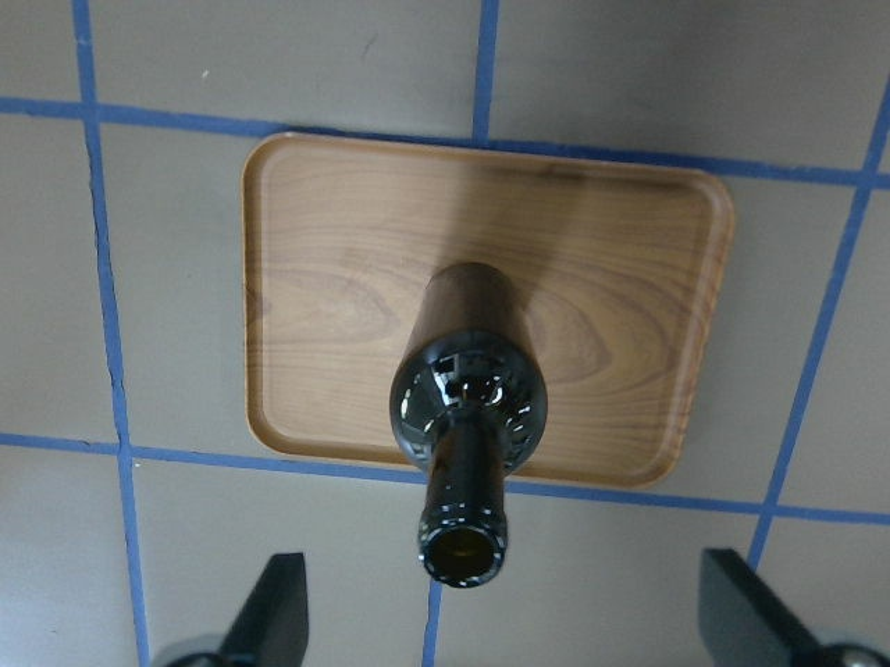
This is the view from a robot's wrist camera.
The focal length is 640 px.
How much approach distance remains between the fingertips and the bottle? Roughly 106 millimeters.
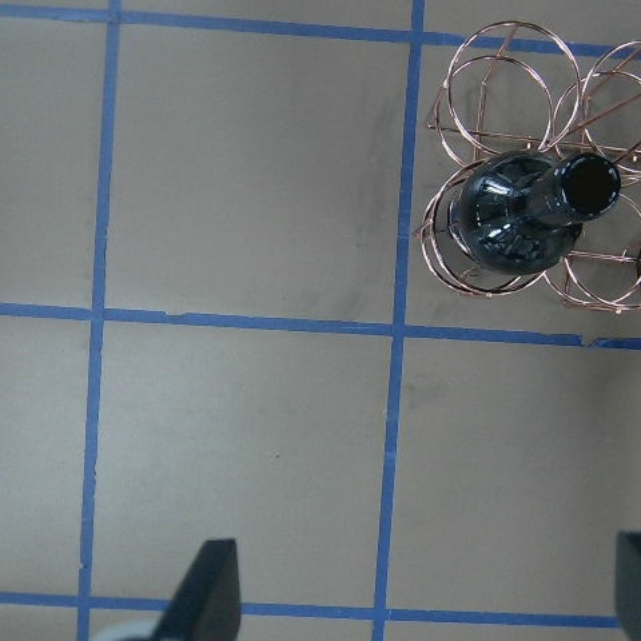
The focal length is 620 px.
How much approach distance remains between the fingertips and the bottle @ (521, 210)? Roughly 169 millimeters.
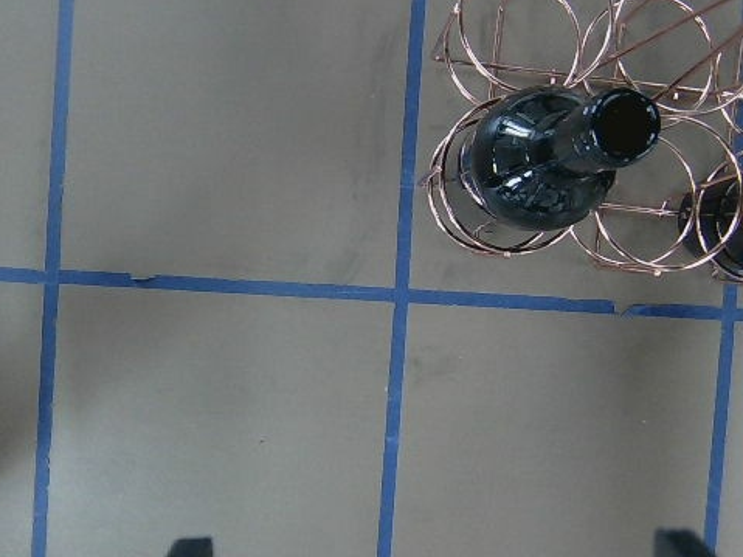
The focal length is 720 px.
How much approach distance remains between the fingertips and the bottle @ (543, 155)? Roughly 169 millimeters.
